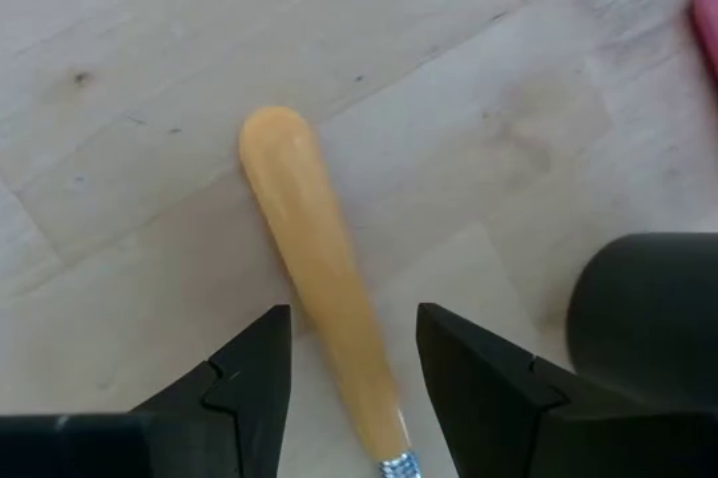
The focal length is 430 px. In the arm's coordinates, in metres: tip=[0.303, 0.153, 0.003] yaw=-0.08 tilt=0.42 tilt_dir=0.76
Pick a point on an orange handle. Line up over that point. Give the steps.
Orange handle: pixel (309, 226)
Where the gripper would land: (347, 315)
Offset right in the picture ≈ -0.010 m
Offset up in the picture ≈ 0.023 m
Picture right, in the arm's axes = (cos(yaw), sin(yaw)) = (cos(-0.08), sin(-0.08)) = (0.997, -0.080)
Picture up, in the arm's axes = (-sin(yaw), cos(yaw)) = (0.080, 0.997)
Move = offset right × picture right + offset up × picture up = -0.010 × (0.997, -0.080) + 0.023 × (0.080, 0.997) = (-0.008, 0.024) m
Goal = tip + move = (0.303, 0.153) + (-0.008, 0.024) = (0.295, 0.177) m
Distance to move = √((-0.008)² + 0.024²) = 0.025 m
Lined up already (within 0.02 m)? 0.025 ≥ 0.02, so no
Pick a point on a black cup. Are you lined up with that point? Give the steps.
Black cup: pixel (654, 306)
Where the gripper would land: (347, 315)
Offset right in the picture ≈ 0.081 m
Offset up in the picture ≈ 0.001 m
Picture right, in the arm's axes = (cos(yaw), sin(yaw)) = (cos(-0.08), sin(-0.08)) = (0.997, -0.080)
Picture up, in the arm's axes = (-sin(yaw), cos(yaw)) = (0.080, 0.997)
Move = offset right × picture right + offset up × picture up = 0.081 × (0.997, -0.080) + 0.001 × (0.080, 0.997) = (0.081, -0.005) m
Goal = tip + move = (0.303, 0.153) + (0.081, -0.005) = (0.384, 0.148) m
Distance to move = √(0.081² + (-0.005)²) = 0.081 m
Lined up (within 0.02 m)? 0.081 ≥ 0.02, so no
